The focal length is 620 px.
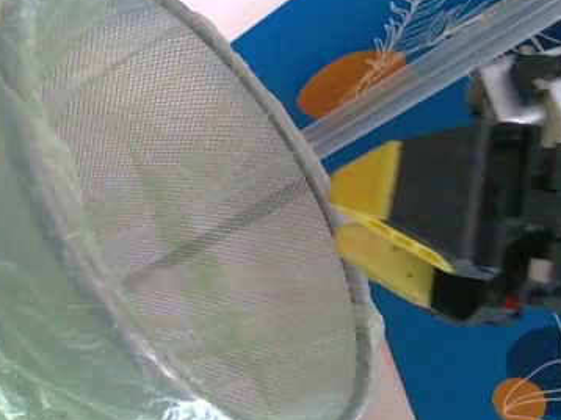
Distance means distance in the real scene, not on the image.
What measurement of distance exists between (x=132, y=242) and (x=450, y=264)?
281mm

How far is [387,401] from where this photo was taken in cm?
84.5

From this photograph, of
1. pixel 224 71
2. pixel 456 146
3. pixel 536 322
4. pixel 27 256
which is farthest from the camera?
pixel 536 322

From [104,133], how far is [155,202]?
0.213 ft

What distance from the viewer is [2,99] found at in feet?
0.64

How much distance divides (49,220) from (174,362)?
0.200 feet

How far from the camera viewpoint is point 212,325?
43.1 cm

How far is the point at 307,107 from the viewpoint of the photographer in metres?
0.93

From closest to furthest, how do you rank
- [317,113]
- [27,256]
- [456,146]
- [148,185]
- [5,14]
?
[27,256]
[5,14]
[456,146]
[148,185]
[317,113]

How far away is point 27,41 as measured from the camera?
20.8cm

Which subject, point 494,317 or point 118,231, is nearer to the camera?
point 494,317

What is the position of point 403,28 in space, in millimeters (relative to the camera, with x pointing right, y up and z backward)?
(159, 235, -835)

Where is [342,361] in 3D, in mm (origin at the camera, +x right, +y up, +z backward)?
(35, -87, -354)

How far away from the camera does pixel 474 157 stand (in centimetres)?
25.0

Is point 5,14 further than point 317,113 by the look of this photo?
No

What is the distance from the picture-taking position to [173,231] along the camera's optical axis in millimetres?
454

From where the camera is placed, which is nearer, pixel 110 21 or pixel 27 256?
pixel 27 256

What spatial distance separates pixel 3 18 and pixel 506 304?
24.1 centimetres

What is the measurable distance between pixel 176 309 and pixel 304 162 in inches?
5.63

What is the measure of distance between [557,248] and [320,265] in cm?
17.7

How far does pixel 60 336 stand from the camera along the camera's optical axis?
0.18 meters

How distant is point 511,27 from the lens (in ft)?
2.83

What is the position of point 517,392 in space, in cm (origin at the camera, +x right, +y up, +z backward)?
(29.3, -22.7, -77.2)
